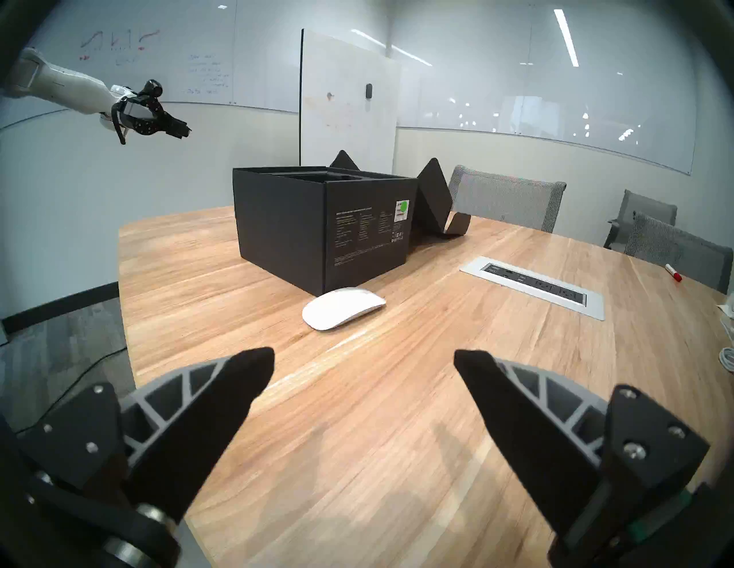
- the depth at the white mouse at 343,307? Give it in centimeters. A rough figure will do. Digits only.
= 33
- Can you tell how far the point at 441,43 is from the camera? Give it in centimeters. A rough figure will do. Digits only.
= 233
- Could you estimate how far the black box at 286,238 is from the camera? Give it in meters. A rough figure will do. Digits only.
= 0.39
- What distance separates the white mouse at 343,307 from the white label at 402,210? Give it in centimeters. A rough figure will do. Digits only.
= 21
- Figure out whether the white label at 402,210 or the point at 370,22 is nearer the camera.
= white label at 402,210
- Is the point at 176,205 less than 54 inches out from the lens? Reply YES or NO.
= NO
